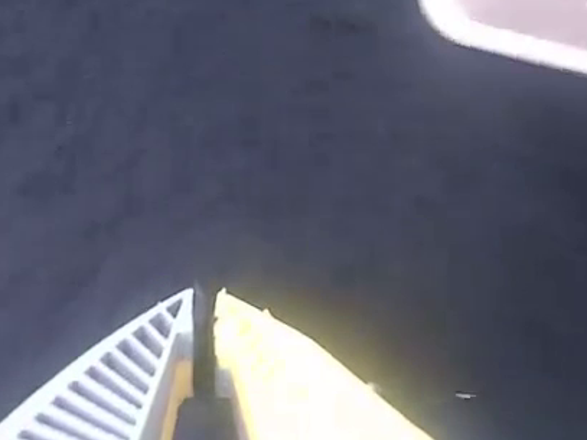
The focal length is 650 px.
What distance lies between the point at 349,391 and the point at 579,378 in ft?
0.38

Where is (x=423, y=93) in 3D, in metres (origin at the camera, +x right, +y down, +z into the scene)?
(0.041, -0.041, 0.210)

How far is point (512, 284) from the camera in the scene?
197mm

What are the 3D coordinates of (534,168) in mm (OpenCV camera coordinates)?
(75, -16, 209)

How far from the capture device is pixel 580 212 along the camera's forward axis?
0.682 feet

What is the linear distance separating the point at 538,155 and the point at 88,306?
0.14 metres

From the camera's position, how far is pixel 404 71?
21.2cm

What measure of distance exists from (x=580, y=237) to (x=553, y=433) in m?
0.06

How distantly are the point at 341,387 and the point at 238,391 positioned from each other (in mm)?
16

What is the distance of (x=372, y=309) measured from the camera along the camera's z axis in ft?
0.62

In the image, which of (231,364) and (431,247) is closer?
(231,364)

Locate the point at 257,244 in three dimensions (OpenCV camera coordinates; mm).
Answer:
(-11, 7, 190)

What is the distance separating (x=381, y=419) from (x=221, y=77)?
0.14 m

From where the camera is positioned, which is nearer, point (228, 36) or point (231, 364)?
point (231, 364)

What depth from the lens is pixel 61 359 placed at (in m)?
0.17

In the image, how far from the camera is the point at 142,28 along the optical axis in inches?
8.16

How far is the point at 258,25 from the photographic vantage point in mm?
212

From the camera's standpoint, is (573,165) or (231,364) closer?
(231,364)

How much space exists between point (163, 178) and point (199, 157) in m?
0.01

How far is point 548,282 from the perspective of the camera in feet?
0.65

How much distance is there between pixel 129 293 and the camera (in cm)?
18.1
